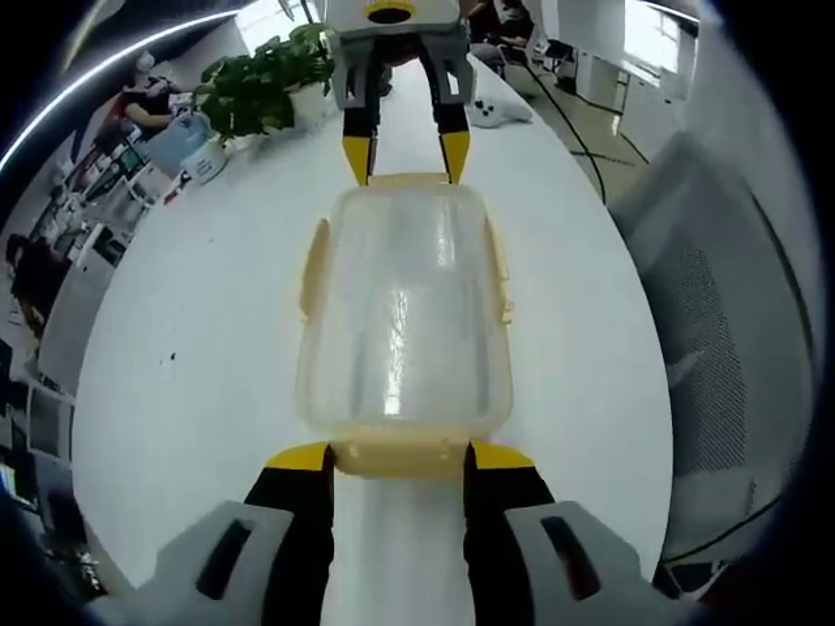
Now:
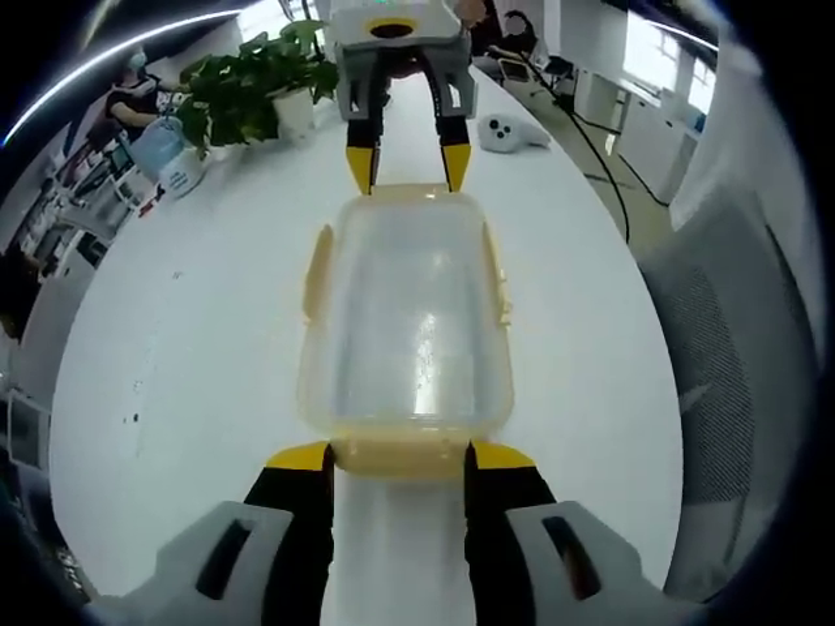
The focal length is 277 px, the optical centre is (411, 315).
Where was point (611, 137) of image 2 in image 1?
[616, 118]
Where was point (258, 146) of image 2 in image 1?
[277, 135]
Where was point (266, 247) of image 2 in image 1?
[293, 210]
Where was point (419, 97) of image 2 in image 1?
[417, 85]
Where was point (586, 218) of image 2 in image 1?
[560, 175]
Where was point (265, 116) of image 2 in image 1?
[284, 108]
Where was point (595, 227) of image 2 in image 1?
[568, 182]
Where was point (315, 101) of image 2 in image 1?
[325, 93]
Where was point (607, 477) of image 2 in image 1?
[584, 375]
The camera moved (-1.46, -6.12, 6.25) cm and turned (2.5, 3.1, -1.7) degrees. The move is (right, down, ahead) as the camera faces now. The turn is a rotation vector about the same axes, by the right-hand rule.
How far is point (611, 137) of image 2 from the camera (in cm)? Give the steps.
Match in image 1: (616, 118)
Lens distortion: too large to triangulate
Depth by eye ≈ 198.4 cm
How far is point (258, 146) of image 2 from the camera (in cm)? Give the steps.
Match in image 1: (277, 135)
Lens distortion: too large to triangulate
Depth by eye ≈ 48.2 cm
